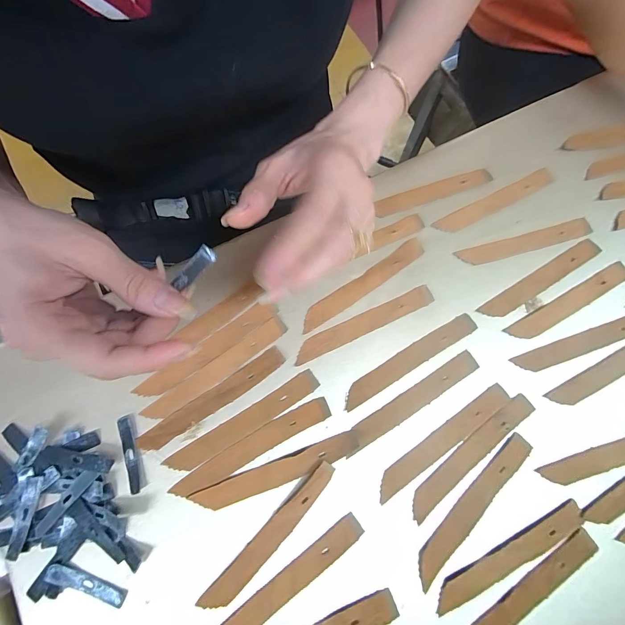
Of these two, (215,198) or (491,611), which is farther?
(215,198)

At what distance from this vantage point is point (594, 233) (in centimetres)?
30.6

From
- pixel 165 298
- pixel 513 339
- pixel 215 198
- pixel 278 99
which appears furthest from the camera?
pixel 215 198

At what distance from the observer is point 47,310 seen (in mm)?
155

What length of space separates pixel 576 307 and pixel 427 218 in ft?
0.481

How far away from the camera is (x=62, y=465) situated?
23.6 cm

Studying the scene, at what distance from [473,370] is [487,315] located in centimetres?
4.9

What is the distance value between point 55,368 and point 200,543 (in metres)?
0.172

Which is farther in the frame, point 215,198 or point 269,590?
point 215,198

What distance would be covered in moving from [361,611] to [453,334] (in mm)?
205

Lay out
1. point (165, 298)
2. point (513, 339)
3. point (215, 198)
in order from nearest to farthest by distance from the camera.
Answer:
1. point (165, 298)
2. point (513, 339)
3. point (215, 198)

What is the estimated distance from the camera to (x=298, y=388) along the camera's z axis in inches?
10.29

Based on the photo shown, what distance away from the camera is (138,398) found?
0.840ft

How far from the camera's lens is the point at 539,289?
0.290 m

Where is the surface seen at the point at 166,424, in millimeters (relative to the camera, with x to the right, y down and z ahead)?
(-109, 84, 249)

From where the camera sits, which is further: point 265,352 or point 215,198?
point 215,198

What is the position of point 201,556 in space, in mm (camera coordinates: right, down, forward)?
(-76, 167, 229)

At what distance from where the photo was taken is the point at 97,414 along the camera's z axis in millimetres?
252

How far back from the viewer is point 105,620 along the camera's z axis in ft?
0.718

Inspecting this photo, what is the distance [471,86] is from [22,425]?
0.778m

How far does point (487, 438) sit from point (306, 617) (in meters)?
0.175

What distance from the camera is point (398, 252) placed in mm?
294

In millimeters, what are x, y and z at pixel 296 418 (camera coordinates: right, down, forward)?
(-12, 80, 253)
